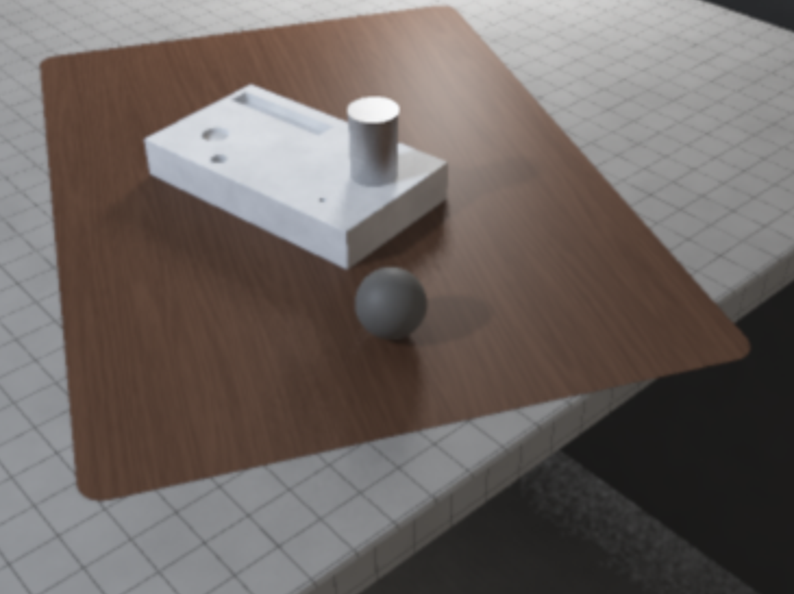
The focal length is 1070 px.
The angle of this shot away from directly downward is 52 degrees.
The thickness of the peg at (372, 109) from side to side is 0.032 m.
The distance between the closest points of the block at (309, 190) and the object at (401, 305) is 0.047 m.
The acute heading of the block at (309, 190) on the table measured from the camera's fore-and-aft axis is 51 degrees.
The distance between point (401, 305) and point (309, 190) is 0.139 m.
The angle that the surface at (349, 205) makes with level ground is 0 degrees.
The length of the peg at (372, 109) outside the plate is 0.048 m.
